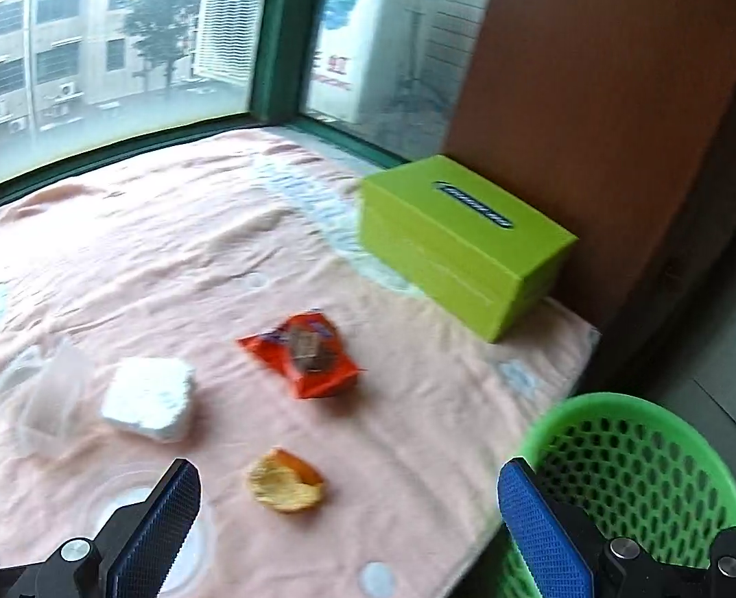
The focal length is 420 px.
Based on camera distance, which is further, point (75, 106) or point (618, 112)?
point (75, 106)

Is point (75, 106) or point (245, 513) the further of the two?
point (75, 106)

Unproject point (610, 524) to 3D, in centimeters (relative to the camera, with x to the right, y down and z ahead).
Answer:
(28.9, 25.0, 38.1)

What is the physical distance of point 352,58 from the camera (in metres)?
0.949

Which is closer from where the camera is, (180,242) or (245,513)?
(245,513)

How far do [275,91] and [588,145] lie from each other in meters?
0.632

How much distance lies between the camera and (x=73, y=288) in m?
0.359

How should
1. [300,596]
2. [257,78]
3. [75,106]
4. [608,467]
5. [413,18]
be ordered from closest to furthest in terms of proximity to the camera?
1. [300,596]
2. [608,467]
3. [75,106]
4. [257,78]
5. [413,18]

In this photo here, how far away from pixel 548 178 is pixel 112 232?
0.522m

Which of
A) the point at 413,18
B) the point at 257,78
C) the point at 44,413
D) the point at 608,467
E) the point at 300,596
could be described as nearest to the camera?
the point at 300,596

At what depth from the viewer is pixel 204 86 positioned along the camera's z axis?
710 millimetres

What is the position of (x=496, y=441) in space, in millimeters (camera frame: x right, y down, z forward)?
(106, 113, 318)

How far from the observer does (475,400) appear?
34.9cm

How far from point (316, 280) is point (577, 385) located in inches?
11.59

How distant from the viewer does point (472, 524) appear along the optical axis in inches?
10.19

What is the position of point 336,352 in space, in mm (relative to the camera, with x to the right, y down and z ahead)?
(-25, 42, 329)

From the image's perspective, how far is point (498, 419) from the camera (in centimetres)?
33.8

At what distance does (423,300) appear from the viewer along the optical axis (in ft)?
1.459

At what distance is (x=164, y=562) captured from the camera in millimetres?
73

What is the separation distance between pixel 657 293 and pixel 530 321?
0.438 meters

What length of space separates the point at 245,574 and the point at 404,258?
0.345m

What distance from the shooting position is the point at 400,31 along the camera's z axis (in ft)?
3.056

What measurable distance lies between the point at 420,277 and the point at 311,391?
205 millimetres
